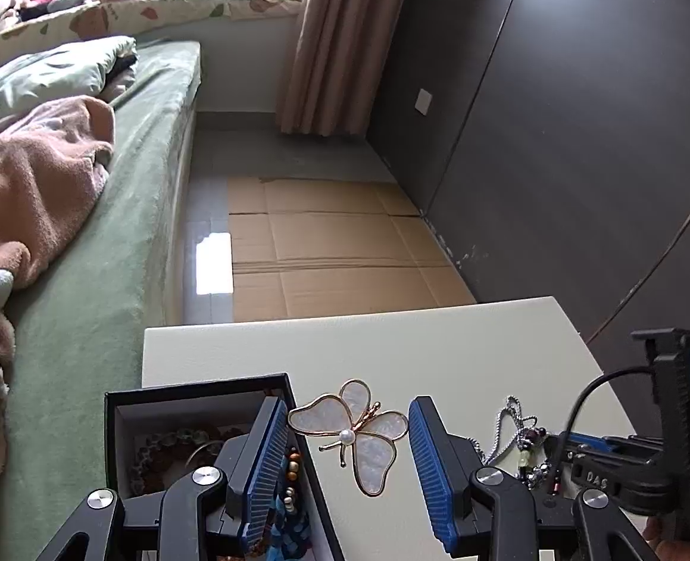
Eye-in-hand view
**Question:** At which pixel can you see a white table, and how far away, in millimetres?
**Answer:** [402, 338], 308 mm

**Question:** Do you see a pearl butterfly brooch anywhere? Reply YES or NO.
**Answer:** YES

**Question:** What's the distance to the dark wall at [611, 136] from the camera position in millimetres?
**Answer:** ~580 mm

